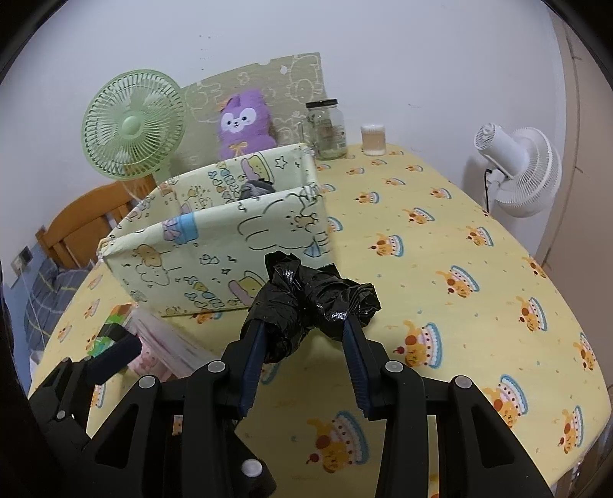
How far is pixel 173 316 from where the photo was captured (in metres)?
0.207

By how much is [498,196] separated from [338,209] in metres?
0.544

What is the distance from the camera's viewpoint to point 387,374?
7.1 cm

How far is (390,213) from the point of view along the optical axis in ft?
0.912

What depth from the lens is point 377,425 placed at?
0.110m

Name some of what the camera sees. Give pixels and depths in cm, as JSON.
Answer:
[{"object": "cartoon-print box", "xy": [215, 245], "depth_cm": 15.6}]

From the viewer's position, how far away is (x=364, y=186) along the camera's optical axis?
349mm

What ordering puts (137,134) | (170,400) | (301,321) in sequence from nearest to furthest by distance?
(170,400), (301,321), (137,134)

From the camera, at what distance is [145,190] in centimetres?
58.6

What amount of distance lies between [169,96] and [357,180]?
1.245 feet

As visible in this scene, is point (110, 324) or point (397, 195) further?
point (397, 195)

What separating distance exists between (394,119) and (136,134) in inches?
23.98

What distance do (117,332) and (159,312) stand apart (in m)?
0.050

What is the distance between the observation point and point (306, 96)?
49.3cm

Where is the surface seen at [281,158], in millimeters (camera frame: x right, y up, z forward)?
(-27, 118, 248)

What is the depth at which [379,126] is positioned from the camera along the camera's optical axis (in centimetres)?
44.3

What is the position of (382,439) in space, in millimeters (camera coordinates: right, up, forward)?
(45, -102, 103)

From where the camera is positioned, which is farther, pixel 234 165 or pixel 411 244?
pixel 234 165
